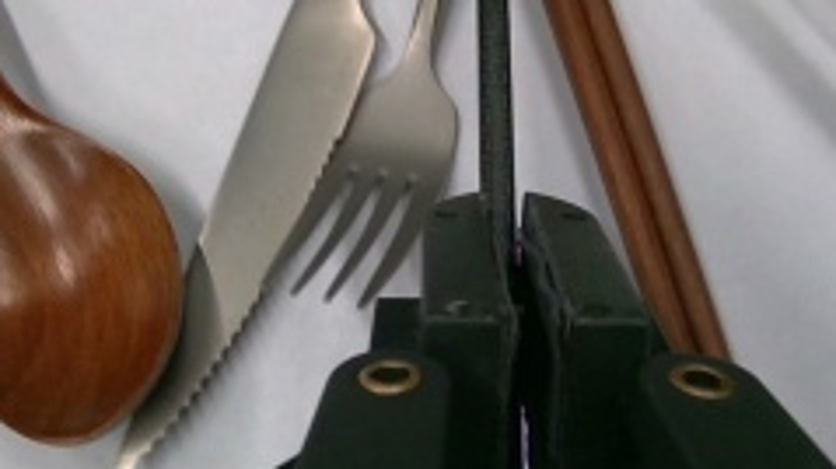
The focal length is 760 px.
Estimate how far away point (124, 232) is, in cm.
13.3
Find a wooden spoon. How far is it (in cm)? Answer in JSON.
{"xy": [43, 246], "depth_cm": 13.3}
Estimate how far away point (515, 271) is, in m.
0.096
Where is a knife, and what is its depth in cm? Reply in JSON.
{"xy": [285, 131], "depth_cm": 15.0}
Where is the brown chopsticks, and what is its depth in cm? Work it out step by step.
Pixel: (596, 43)
Edge pixels: (572, 83), (632, 63)
Apparent size = √((632 − 572)² + (83 − 63)²) = 63 px
Physical size ≈ 1.3 cm
Depth = focal length × physical size ÷ apparent size = 760 × 1.3 ÷ 63 = 15.7 cm
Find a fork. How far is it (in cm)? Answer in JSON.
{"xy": [397, 152], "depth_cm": 14.8}
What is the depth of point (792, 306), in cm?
13.0
